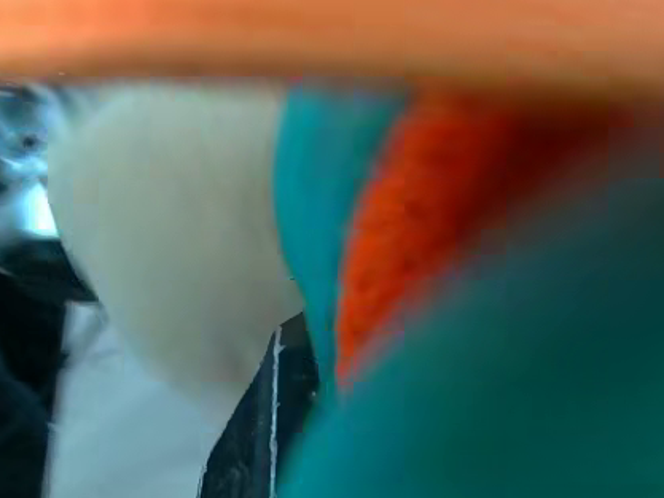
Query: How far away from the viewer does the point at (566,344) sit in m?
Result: 0.043 m
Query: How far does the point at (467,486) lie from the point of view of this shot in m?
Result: 0.040 m
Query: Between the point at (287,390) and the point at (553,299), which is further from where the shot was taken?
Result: the point at (287,390)
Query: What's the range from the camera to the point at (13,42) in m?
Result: 0.036 m
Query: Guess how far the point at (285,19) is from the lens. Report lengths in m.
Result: 0.064 m
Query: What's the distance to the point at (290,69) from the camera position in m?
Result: 0.067 m
